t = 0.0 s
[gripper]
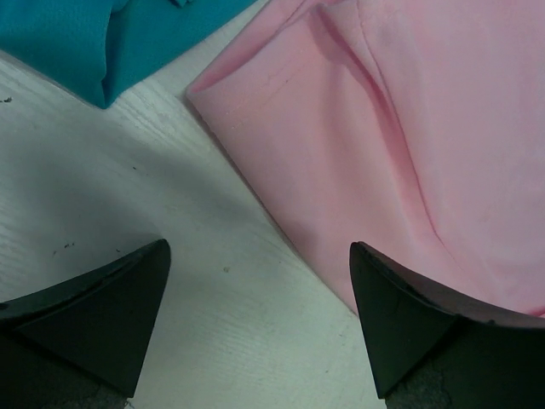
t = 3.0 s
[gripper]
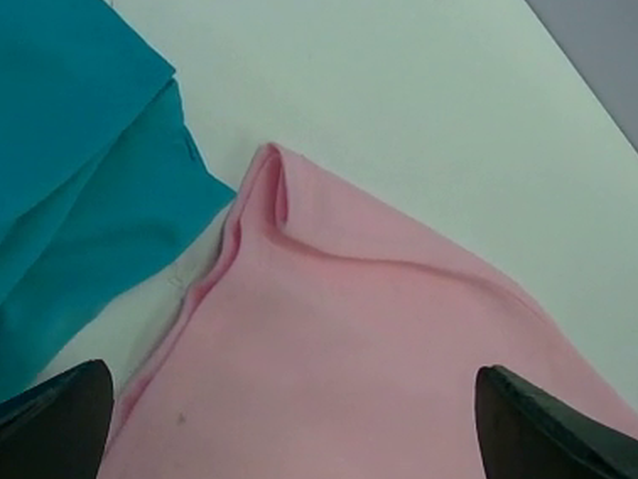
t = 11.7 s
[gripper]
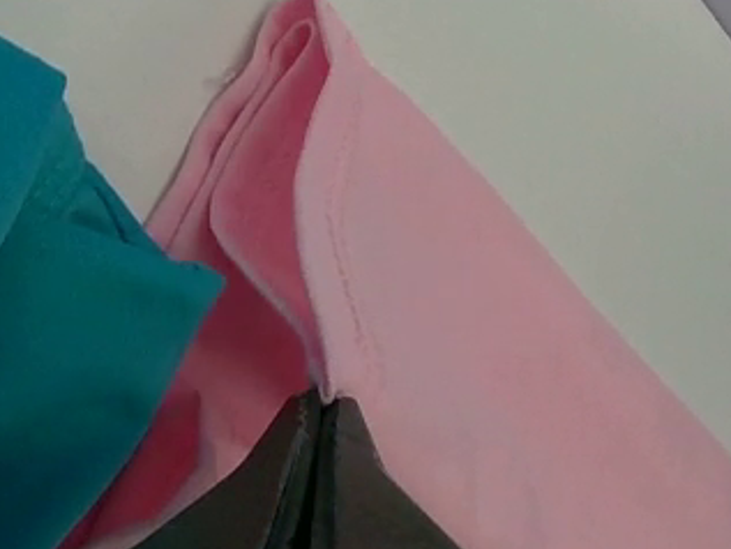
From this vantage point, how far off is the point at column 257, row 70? Measured from the camera, the point at column 257, row 70 is 210 millimetres away.
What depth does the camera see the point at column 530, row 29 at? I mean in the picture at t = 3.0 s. The estimated depth of the point at column 530, row 29 from the camera is 400 millimetres.
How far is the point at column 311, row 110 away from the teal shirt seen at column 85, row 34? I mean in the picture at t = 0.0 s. Taking depth into account, the point at column 311, row 110 and the teal shirt seen at column 85, row 34 are 107 millimetres apart.
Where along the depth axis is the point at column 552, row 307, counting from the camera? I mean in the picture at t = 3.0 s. Measured from the camera, the point at column 552, row 307 is 388 millimetres away.
